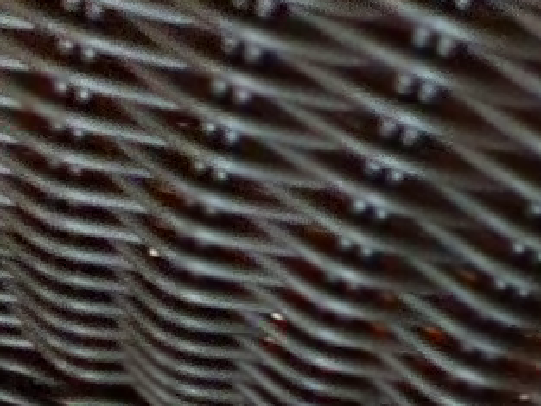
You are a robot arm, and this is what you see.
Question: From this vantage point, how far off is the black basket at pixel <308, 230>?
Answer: about 16.8cm

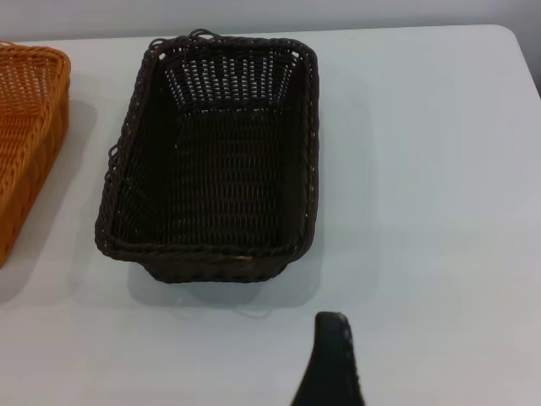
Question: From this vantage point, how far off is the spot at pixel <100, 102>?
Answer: about 65.6cm

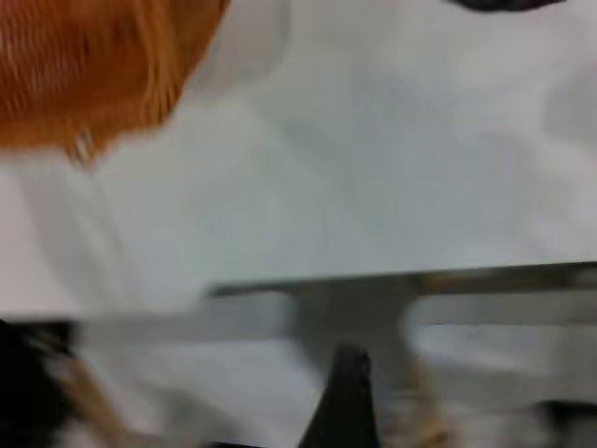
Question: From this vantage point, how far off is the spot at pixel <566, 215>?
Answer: about 28.1cm

